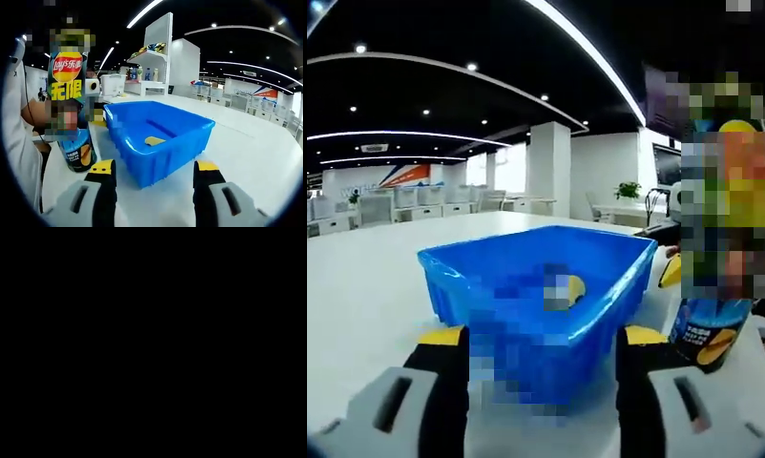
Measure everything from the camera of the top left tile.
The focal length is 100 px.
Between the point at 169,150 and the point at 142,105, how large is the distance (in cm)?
23.3

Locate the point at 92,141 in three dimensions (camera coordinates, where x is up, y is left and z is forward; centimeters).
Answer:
(-6.8, 15.7, 20.3)

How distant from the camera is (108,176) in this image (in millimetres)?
66

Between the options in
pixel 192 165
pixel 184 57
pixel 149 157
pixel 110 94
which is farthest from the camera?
pixel 184 57

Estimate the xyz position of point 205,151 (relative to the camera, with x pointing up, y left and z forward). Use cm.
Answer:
(-8.6, -11.1, 19.6)

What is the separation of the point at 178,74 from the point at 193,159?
284.2 cm

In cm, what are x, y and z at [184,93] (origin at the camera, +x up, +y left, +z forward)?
(57.4, -78.3, 268.9)

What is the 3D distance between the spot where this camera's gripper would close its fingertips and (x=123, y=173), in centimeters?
7.6

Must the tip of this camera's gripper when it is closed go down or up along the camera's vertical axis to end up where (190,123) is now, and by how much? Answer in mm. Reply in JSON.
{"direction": "up", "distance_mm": 33}

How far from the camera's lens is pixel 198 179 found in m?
0.066

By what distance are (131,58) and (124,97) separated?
0.781 meters

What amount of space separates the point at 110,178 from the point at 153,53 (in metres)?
1.206

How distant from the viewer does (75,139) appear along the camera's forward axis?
0.321 feet

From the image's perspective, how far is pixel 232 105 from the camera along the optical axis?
5.693ft

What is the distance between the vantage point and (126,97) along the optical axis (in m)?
0.894

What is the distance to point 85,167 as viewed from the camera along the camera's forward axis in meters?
0.109

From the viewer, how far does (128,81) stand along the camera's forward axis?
122.9 cm

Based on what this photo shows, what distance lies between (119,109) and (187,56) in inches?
124.90

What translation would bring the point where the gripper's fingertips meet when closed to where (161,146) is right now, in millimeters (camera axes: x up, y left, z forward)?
(23, 7, -35)

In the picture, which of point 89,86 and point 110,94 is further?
point 110,94

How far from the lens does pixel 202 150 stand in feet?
0.634

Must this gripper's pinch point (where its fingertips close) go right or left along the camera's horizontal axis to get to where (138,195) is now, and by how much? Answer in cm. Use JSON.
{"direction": "left", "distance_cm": 3.5}

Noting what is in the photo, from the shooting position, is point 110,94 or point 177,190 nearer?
point 177,190

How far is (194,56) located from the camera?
9.423 feet

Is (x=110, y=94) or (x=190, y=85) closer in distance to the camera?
(x=110, y=94)

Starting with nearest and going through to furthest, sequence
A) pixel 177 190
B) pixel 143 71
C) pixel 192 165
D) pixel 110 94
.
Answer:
1. pixel 177 190
2. pixel 192 165
3. pixel 110 94
4. pixel 143 71

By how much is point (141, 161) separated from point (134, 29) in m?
3.699
